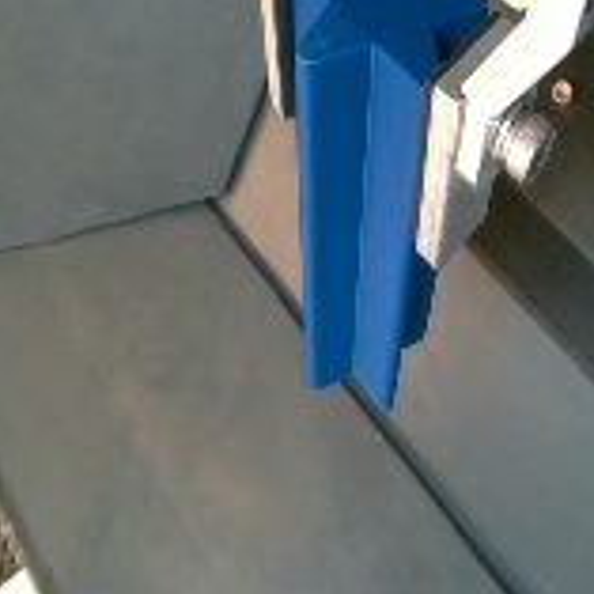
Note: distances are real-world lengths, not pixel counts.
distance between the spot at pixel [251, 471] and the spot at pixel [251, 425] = 0.023m.
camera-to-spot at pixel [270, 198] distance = 0.434m.
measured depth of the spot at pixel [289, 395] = 0.404m.
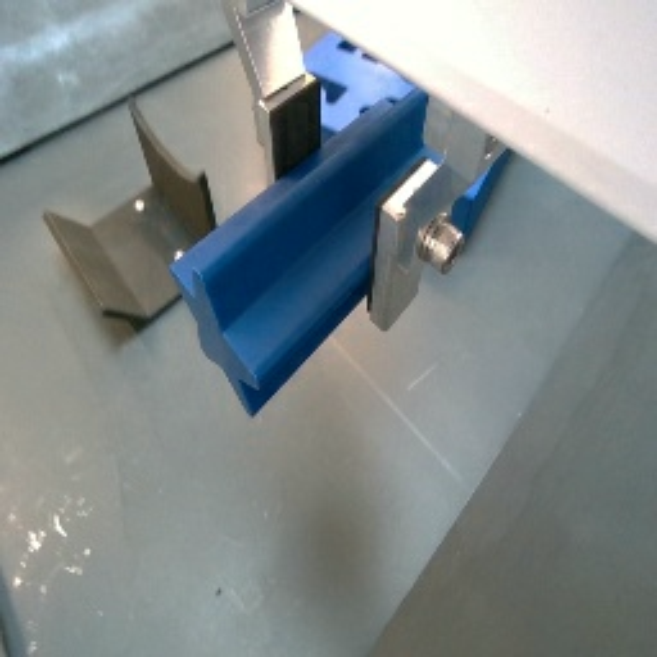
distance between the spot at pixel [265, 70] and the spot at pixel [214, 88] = 0.443m.
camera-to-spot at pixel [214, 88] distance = 0.514m.
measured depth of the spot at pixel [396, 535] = 0.253m.
